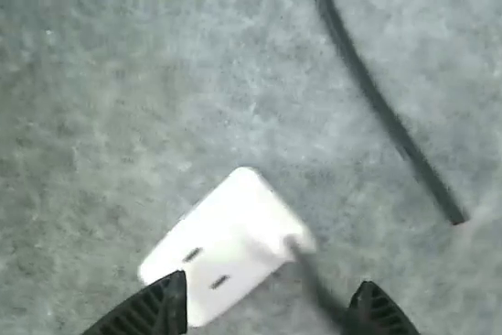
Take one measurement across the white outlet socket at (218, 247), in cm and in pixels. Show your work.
Real span ~ 3.6 cm
Opposite edges: (187, 212), (254, 288)
Apparent span = sqrt((254 - 187)**2 + (288 - 212)**2) = 101 px
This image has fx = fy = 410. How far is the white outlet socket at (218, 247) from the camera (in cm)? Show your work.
Depth = focal length * real span / apparent span = 410 * 3.6 / 101 = 14.6 cm
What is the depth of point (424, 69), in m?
0.133
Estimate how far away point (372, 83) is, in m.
0.133
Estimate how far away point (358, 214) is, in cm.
14.3
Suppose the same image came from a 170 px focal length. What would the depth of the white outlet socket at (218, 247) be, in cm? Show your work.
Depth = focal length * real span / apparent span = 170 * 3.6 / 101 = 6.1 cm
